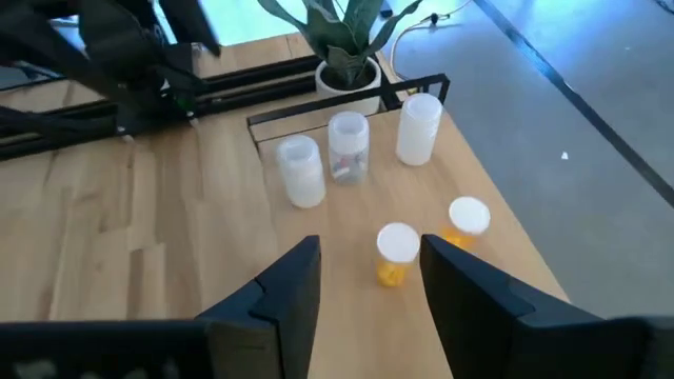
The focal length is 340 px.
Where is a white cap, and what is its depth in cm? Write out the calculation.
Position in the image: (469, 211)
Edge pixels: (450, 205), (488, 225)
Size in the image = √((488 - 450)² + (225 - 205)²) = 43 px
Actual size ≈ 2.7 cm
Distance from the camera = focal length · actual size / size in the image = 340 · 2.7 / 43 = 21.3 cm
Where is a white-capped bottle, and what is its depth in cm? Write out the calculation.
Position in the image: (298, 154)
Edge pixels: (282, 175), (321, 167)
Size in the image = √((321 - 282)² + (175 - 167)²) = 40 px
Actual size ≈ 3.1 cm
Distance from the camera = focal length · actual size / size in the image = 340 · 3.1 / 40 = 26.4 cm
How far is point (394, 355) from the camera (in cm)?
23.0
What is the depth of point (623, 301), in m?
1.209
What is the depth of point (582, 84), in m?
1.799
